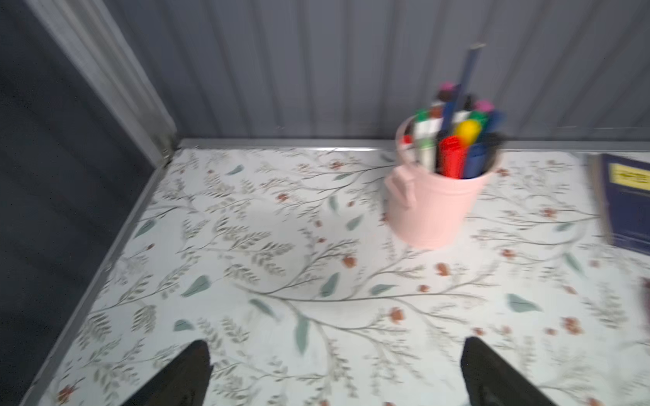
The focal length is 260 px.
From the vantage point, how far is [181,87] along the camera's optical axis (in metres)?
0.404

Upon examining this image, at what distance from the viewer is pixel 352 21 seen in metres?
0.318

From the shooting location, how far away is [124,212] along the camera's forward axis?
40.6 cm

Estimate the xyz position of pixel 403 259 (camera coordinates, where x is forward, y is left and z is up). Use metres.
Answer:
(0.297, -0.092, -0.061)

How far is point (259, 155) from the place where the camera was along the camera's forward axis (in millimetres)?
408

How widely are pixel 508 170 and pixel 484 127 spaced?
0.201m

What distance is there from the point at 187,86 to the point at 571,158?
58.1cm

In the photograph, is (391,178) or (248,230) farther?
(248,230)

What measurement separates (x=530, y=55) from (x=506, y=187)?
163 mm

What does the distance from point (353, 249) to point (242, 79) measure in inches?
11.12

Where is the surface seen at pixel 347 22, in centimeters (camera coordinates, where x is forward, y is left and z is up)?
(32.0, -2.9, 20.8)

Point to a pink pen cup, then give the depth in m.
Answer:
[431,210], 0.249 m

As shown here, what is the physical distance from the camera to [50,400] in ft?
0.798

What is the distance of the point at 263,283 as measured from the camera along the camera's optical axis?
0.957 feet

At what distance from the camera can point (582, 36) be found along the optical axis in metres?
0.307

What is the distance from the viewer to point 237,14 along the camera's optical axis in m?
0.323

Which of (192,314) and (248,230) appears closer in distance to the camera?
(192,314)

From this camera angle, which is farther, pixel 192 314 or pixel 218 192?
pixel 218 192
